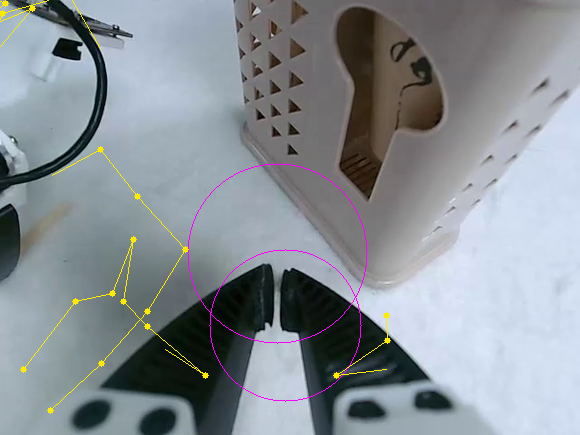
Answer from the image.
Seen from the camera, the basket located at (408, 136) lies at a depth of 0.134 metres.
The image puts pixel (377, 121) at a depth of 0.154 metres.
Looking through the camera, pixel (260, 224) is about 0.237 metres away.
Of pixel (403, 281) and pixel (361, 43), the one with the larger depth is pixel (403, 281).
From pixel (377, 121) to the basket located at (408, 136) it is 0.024 metres.
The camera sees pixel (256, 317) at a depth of 0.121 metres.
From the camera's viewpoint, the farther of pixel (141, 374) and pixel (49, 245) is pixel (49, 245).
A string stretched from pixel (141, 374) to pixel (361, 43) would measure 0.119 metres.
